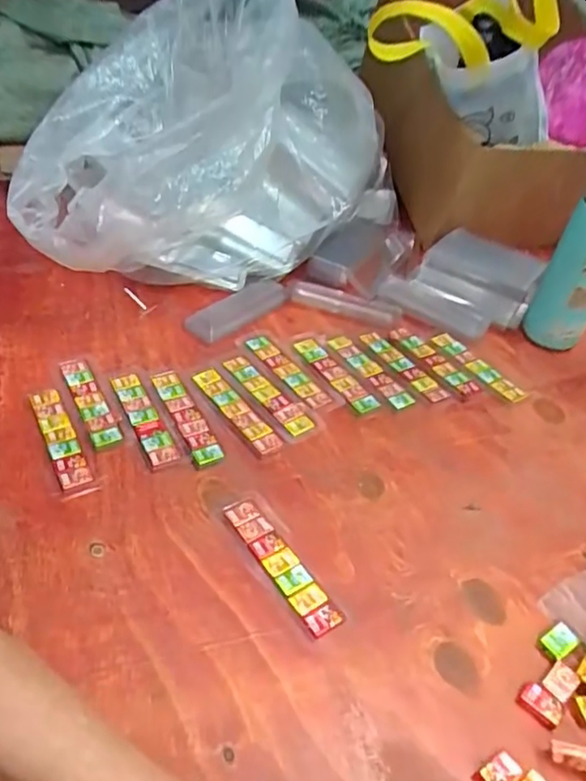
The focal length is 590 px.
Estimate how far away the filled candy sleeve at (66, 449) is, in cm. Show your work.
Edge pixels: (45, 389), (82, 494)
True span ≈ 9.7 cm
Span in pixels = √((82 - 45)² + (494 - 389)²) = 111 px
Distance from the camera = focal length · true span / span in pixels = 590 · 9.7 / 111 = 51.6 cm
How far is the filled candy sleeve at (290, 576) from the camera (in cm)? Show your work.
Edge pixels: (232, 503), (330, 630)
True span ≈ 12.1 cm
Span in pixels = √((330 - 232)² + (630 - 503)²) = 160 px
Distance from the camera = focal length · true span / span in pixels = 590 · 12.1 / 160 = 44.6 cm
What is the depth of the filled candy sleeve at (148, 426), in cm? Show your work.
Edge pixels: (122, 375), (167, 465)
True span ≈ 9.2 cm
Span in pixels = √((167 - 122)² + (465 - 375)²) = 101 px
Distance from the camera = focal length · true span / span in pixels = 590 · 9.2 / 101 = 53.7 cm
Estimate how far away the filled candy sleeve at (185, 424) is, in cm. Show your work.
Edge pixels: (163, 371), (212, 465)
True span ≈ 9.8 cm
Span in pixels = √((212 - 163)² + (465 - 371)²) = 106 px
Distance from the camera = focal length · true span / span in pixels = 590 · 9.8 / 106 = 54.5 cm
